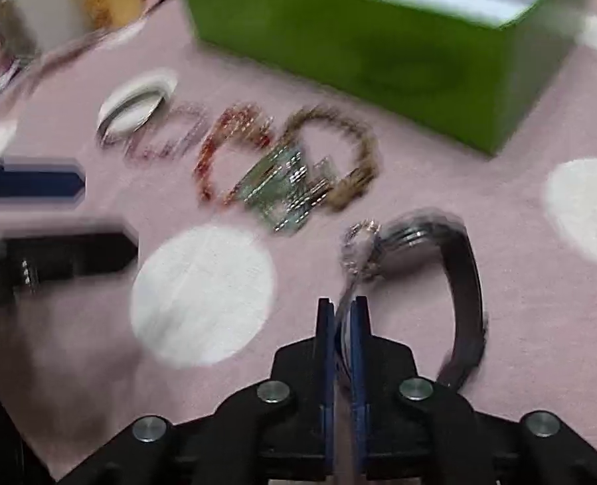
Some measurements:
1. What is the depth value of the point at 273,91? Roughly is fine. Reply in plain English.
Looking through the camera, the point at 273,91 is about 26 cm away.
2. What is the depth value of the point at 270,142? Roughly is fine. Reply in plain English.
The point at 270,142 has a depth from the camera of 22 cm.
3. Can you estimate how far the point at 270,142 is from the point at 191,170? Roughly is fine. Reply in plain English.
The distance of the point at 191,170 from the point at 270,142 is about 5 cm.
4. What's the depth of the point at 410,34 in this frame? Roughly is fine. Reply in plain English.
The distance between the lens and the point at 410,34 is 17 cm.
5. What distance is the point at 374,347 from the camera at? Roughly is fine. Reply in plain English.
From the viewpoint of this photo, the point at 374,347 is 10 cm away.
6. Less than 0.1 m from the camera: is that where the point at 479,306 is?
no
